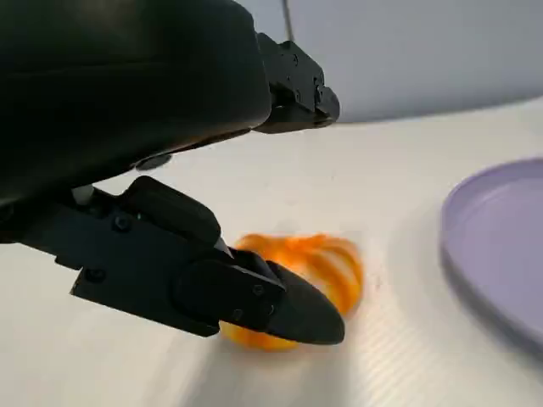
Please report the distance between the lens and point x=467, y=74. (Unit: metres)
0.430 metres or so.

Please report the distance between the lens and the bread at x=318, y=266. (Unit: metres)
0.202 metres or so.

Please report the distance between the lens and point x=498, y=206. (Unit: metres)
0.267 metres or so.

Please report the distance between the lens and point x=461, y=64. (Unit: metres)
0.424 metres or so.

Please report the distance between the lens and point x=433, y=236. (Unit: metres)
0.275 metres or so.

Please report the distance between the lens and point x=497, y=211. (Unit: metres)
0.264 metres or so.

